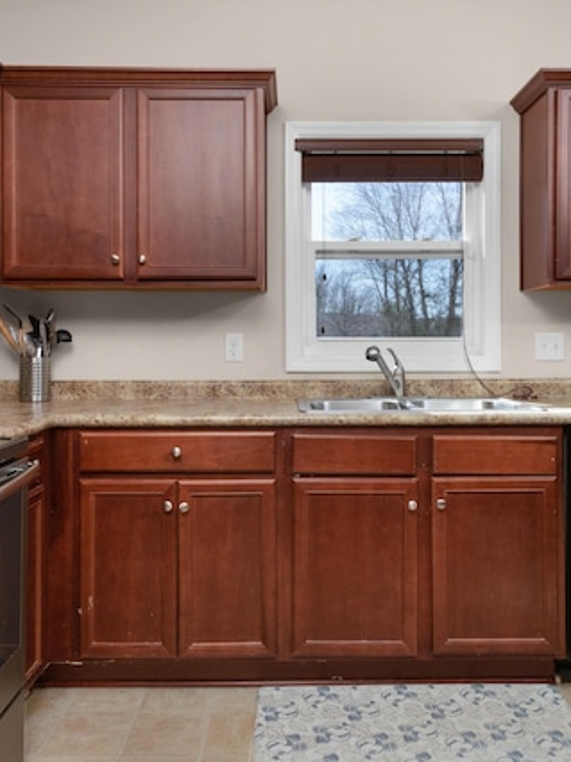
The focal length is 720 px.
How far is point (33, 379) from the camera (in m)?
2.79
